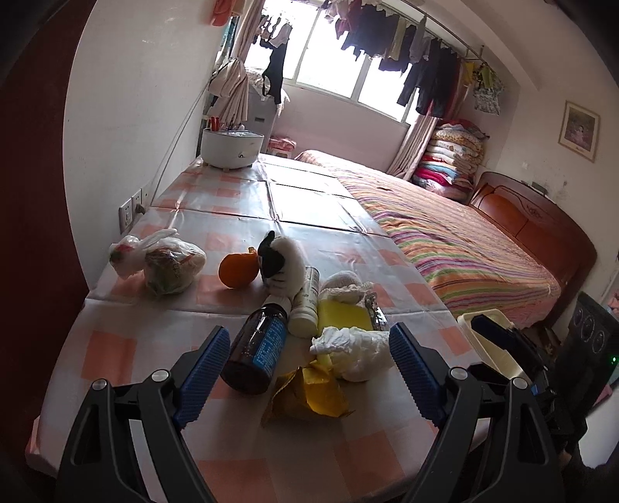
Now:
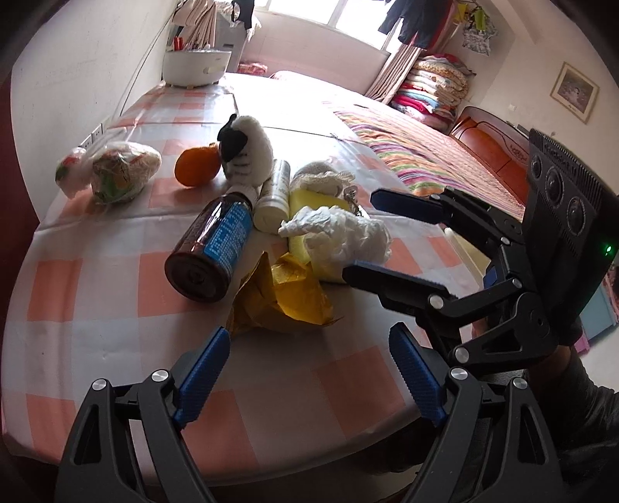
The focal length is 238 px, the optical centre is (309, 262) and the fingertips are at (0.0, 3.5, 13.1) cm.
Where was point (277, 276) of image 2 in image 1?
[307, 378]
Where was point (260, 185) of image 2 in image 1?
[293, 295]
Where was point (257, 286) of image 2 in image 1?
[292, 390]
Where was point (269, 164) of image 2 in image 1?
[302, 279]
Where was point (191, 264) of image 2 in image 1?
[241, 368]
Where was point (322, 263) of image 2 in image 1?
[341, 373]
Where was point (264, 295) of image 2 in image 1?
[297, 396]
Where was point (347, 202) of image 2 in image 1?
[366, 309]
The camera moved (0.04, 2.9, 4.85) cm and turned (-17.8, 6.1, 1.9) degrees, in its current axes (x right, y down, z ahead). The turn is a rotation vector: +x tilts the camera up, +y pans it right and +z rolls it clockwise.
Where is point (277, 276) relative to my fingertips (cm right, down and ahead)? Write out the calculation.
Match in image 1: (307, 378)
Lens distortion: too large to triangulate
Estimated depth ≈ 14.5 cm
Right of the camera = (x - centre x) × depth / focal length = (277 - 309) × 14.5 / 238 = -1.9 cm
Down from the camera = (y - centre y) × depth / focal length = (276 - 262) × 14.5 / 238 = 0.9 cm
Offset = (right, down, depth) - fingertips = (-1.9, 0.9, 14.5) - (0.0, 3.5, 13.1) = (-1.9, -2.6, 1.4) cm
Between the fingers? no
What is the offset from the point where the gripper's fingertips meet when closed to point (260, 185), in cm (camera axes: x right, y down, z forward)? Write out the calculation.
Match in image 1: (293, 295)
Lens distortion: too large to triangulate
Estimated depth ≈ 21.5 cm
Right of the camera ≈ -4.7 cm
Down from the camera ≈ -7.4 cm
Offset = (right, down, depth) - fingertips = (-4.7, -7.4, 21.5) - (0.0, 3.5, 13.1) = (-4.7, -10.9, 8.4) cm
Between the fingers? no
